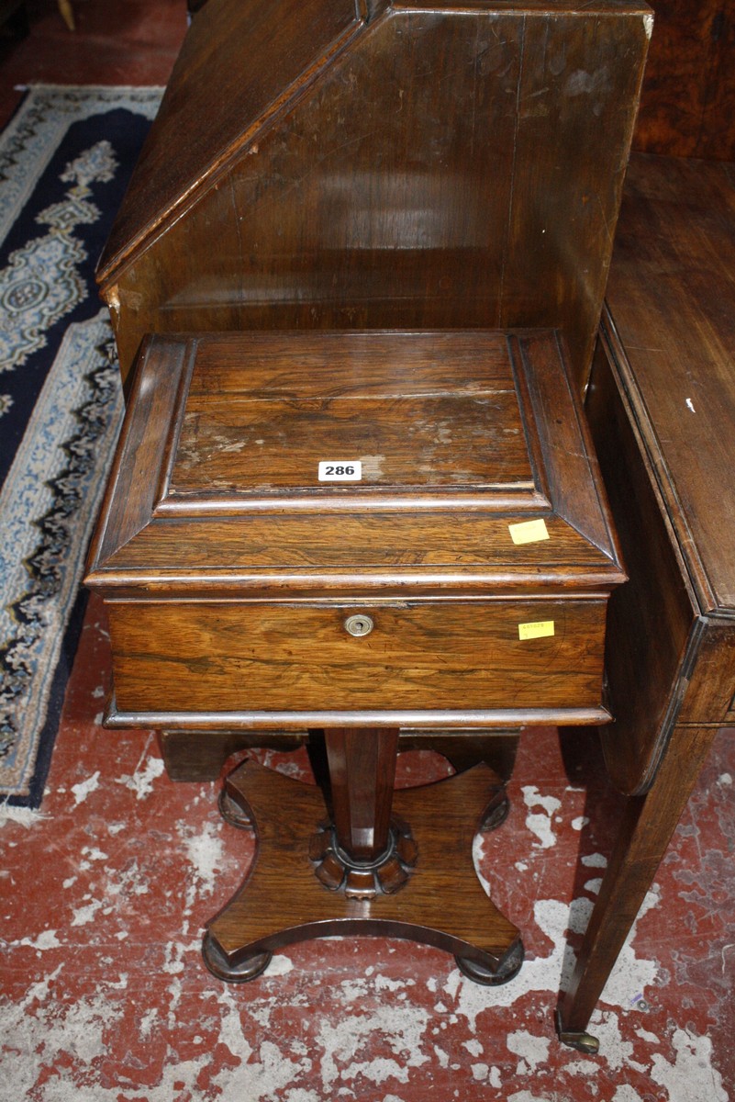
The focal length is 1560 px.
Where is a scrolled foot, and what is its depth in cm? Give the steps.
Location: (229, 969)
Opposite edges: (202, 954), (264, 971)
Span in pixels = √((264 − 202)² + (971 − 954)²) = 64 px
Real span ≈ 7.5 cm
Distance = focal length × real span / span in pixels = 1560 × 7.5 / 64 = 182.8 cm
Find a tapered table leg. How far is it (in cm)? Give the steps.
Location: (629, 878)
Opposite edges: (563, 1041), (694, 726)
Span in pixels = √((694 − 563)² + (1041 − 726)²) = 341 px
Real span ≈ 33.0 cm
Distance = focal length × real span / span in pixels = 1560 × 33.0 / 341 = 151.0 cm
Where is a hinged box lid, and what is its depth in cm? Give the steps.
Location: (355, 467)
Opposite edges: (114, 472), (593, 467)
Span in pixels = √((593 − 114)² + (472 − 467)²) = 479 px
Real span ≈ 43.0 cm
Distance = focal length × real span / span in pixels = 1560 × 43.0 / 479 = 140.0 cm
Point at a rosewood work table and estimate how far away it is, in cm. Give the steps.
Location: (355, 604)
Opposite edges: (347, 335), (369, 930)
Span in pixels = √((369 − 347)² + (930 − 335)²) = 595 px
Real span ≈ 53.7 cm
Distance = focal length × real span / span in pixels = 1560 × 53.7 / 595 = 140.8 cm
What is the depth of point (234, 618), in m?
1.359
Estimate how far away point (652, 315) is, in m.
1.594
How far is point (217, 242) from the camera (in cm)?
151.9
